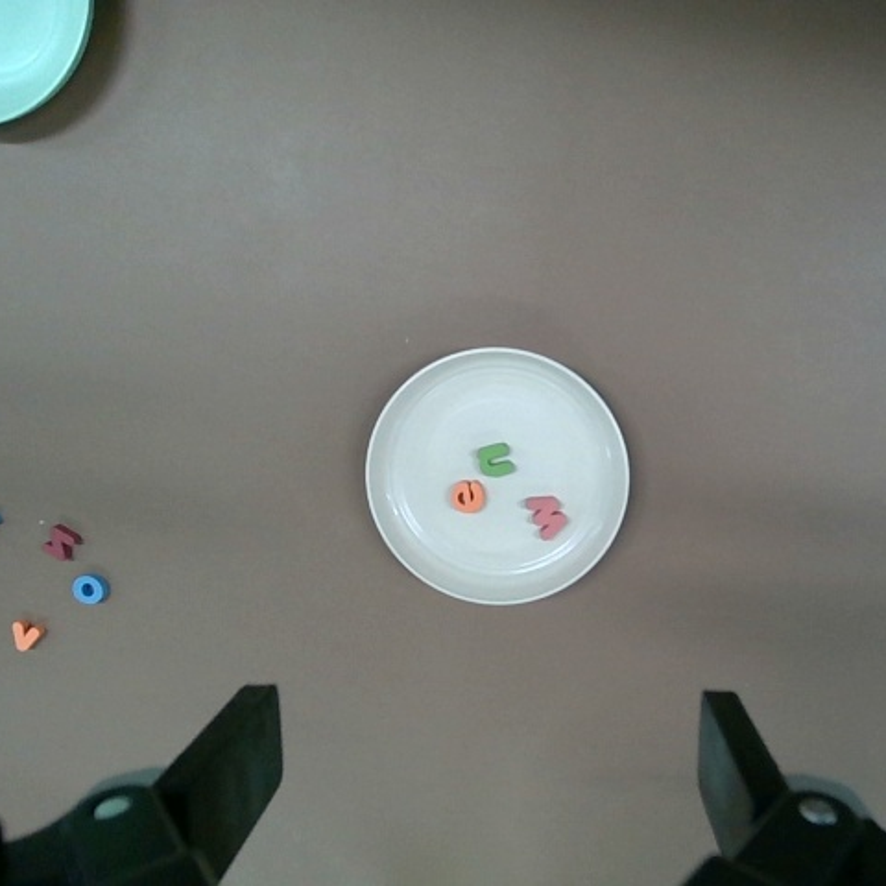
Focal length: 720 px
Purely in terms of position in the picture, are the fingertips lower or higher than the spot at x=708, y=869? higher
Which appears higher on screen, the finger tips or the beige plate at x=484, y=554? the beige plate at x=484, y=554
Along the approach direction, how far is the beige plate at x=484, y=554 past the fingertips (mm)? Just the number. 397
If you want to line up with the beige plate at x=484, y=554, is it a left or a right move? left
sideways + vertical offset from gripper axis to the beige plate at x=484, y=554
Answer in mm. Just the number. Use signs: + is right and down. [-32, 73]
